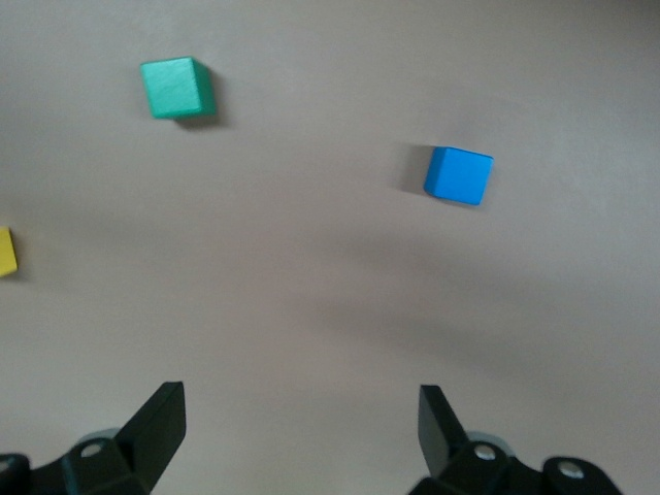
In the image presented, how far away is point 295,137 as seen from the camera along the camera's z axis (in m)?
0.430

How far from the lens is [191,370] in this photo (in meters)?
0.508

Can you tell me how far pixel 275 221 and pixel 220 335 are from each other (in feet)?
0.534

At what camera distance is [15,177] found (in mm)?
441

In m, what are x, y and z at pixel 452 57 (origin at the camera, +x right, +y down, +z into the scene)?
(0.123, -0.198, 0.409)

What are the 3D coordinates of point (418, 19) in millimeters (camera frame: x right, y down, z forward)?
(86, -232, 399)

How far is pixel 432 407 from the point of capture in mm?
129

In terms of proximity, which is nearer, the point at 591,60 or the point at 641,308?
the point at 591,60

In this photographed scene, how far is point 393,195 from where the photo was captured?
447 mm

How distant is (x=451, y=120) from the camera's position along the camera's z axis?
425mm

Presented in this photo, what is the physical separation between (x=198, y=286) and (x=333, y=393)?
21.9cm

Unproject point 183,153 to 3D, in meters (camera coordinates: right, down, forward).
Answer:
(-0.163, -0.105, 0.434)

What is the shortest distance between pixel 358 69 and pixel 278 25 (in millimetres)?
91

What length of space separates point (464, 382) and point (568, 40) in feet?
1.333

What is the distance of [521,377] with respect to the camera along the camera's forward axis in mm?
511

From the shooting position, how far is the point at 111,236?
460 mm

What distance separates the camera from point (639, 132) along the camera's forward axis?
42.9cm

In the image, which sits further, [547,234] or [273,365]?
[273,365]

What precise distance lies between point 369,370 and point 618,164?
0.373 meters

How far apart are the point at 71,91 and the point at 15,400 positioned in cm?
40.6

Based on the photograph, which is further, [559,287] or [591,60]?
[559,287]

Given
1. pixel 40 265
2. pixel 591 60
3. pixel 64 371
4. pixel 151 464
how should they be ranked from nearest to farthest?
1. pixel 151 464
2. pixel 591 60
3. pixel 40 265
4. pixel 64 371

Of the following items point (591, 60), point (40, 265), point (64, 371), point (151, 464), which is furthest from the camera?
point (64, 371)
